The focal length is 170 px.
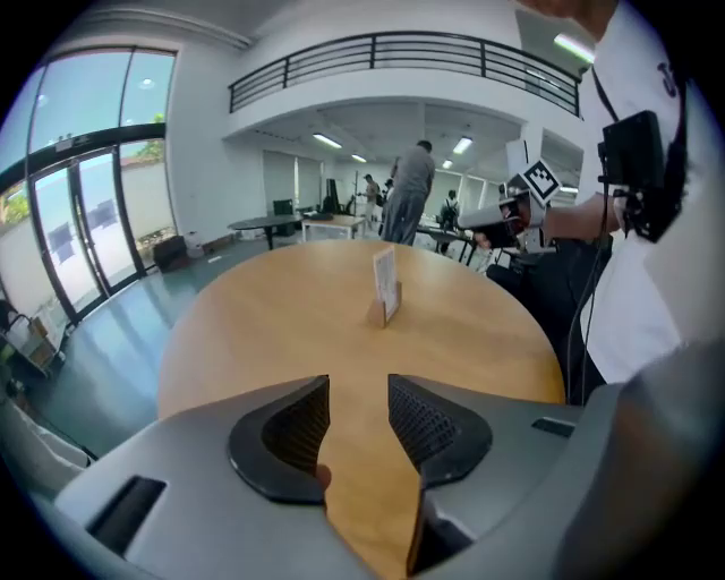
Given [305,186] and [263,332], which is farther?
[305,186]

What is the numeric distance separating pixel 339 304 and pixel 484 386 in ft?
0.996

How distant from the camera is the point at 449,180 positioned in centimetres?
490.9

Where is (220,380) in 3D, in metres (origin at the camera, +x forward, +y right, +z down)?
(0.194, -0.200, 0.117)

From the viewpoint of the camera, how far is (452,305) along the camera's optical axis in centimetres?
38.3

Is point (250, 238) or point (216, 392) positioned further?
point (250, 238)

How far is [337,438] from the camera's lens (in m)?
0.156

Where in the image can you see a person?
[407, 192]

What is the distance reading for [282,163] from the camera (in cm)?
355.9

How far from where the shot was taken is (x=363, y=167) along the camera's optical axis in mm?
5093

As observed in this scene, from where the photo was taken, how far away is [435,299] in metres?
0.400

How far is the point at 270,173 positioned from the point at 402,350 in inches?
193.11

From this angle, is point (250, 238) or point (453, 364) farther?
point (250, 238)

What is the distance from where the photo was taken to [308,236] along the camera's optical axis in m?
3.930

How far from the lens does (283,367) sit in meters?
0.229

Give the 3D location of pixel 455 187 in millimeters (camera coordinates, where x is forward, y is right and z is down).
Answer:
(4947, 3401, -3923)

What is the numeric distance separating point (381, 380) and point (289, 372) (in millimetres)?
129

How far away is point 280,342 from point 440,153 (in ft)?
17.870
